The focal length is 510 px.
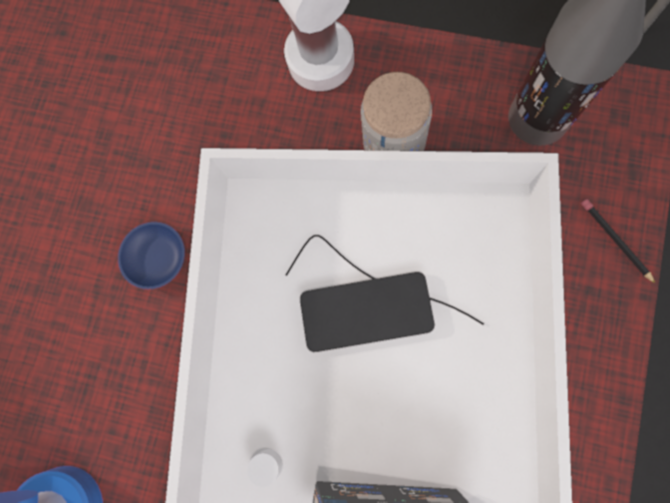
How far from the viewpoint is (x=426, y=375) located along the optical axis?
0.592 m

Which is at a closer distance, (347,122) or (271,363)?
(271,363)

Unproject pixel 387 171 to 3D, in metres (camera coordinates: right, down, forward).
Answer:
(0.062, -0.095, 0.606)

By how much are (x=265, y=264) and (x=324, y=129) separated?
19.2 centimetres

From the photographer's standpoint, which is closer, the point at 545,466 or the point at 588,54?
the point at 588,54

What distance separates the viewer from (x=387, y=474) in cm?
57.5

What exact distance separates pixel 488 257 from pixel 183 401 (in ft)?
1.248

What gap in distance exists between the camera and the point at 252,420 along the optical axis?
1.967 feet

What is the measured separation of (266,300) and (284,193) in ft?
0.452

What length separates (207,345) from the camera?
602 millimetres

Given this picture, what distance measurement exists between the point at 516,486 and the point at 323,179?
1.380 feet

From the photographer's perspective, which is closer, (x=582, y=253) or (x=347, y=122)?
(x=582, y=253)

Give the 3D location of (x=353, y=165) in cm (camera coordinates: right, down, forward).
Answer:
(2.1, -10.0, 59.2)

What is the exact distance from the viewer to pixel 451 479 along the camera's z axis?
1.864ft

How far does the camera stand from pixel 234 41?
70.2 centimetres

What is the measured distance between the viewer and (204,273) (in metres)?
0.585

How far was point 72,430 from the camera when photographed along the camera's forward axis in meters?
0.619

